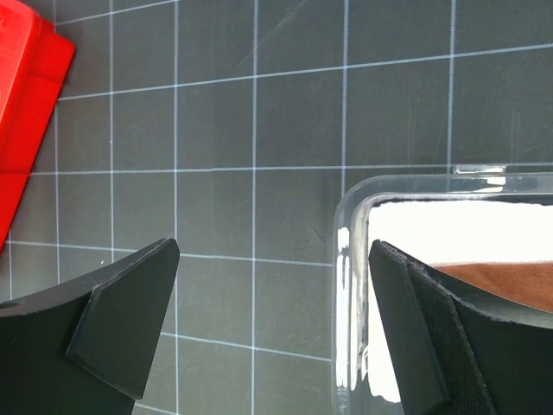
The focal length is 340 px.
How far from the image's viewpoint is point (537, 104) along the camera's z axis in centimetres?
31.1

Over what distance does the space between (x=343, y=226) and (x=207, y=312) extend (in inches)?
9.16

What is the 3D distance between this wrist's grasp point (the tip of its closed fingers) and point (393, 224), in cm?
20.1

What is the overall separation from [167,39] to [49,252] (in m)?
0.36

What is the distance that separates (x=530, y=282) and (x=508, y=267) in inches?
0.77

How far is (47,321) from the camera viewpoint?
0.217 feet

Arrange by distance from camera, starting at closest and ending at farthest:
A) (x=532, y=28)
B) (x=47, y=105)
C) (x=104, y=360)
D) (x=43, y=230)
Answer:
(x=104, y=360) → (x=532, y=28) → (x=47, y=105) → (x=43, y=230)

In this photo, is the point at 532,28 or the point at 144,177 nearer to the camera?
the point at 532,28

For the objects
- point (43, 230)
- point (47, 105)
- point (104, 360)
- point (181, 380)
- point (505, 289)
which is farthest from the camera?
point (43, 230)

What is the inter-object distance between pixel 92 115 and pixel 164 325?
31.0 cm

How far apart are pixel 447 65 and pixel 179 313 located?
1.387 feet

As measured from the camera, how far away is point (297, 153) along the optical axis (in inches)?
15.14

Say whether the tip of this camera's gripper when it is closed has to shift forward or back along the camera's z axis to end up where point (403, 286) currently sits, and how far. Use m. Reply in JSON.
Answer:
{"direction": "back", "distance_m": 0.036}

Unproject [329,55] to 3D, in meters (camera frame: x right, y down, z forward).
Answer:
(0.057, -0.166, 0.370)

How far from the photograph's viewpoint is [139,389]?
0.11m

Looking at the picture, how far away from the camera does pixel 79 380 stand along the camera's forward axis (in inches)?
3.09

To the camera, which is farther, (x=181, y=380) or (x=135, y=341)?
(x=181, y=380)

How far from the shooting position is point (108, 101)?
466mm

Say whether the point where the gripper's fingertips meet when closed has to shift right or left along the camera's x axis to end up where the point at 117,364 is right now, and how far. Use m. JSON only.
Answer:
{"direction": "left", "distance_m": 0.043}

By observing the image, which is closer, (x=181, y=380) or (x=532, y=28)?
(x=532, y=28)

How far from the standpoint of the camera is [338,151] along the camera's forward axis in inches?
14.56

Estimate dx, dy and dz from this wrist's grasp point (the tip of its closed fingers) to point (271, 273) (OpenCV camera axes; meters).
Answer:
(-0.004, 0.060, 0.250)

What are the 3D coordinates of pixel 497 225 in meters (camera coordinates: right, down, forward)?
(0.195, 0.016, 0.298)

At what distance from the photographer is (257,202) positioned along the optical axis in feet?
1.32

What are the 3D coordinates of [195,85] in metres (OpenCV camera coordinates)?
(-0.103, -0.153, 0.423)

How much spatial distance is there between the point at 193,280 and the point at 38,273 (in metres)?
0.28

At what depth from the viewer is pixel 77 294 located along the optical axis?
80 mm
